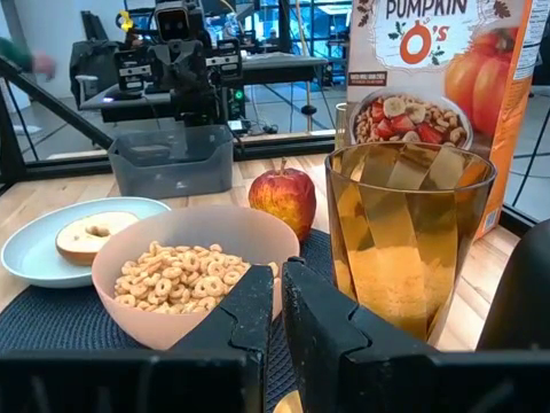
For this image, determine the depth of the spot at pixel [18, 155]. Use inches.
=> It's roughly 26.0 in from the lens.
Let me know the depth of the spot at pixel [52, 360]. Use inches.
=> The spot at pixel [52, 360] sits about 1.3 in away.
Depth of the spot at pixel [427, 280] from the viewer in inches?
=> That's 8.4 in.
Which is farther out, the spot at pixel [422, 325] or the spot at pixel [7, 319]?
=> The spot at pixel [7, 319].
Which of the spot at pixel [516, 117] and the spot at pixel [86, 210] is the camera farther from?
=> The spot at pixel [86, 210] is more distant.
